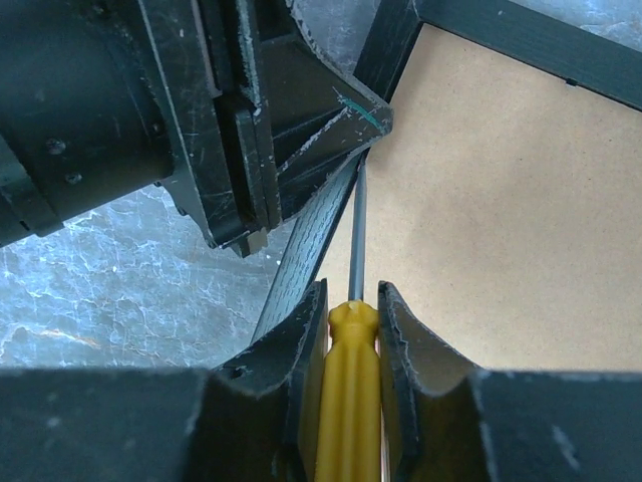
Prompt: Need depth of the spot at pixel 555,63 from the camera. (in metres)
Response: around 0.18 metres

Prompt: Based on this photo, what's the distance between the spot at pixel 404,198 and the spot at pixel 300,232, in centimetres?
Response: around 7 centimetres

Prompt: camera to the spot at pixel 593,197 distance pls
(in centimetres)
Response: around 18 centimetres

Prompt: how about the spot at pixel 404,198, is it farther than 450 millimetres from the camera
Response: no

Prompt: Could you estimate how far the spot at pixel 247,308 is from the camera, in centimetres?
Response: around 28 centimetres

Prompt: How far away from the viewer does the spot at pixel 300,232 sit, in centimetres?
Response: around 25 centimetres

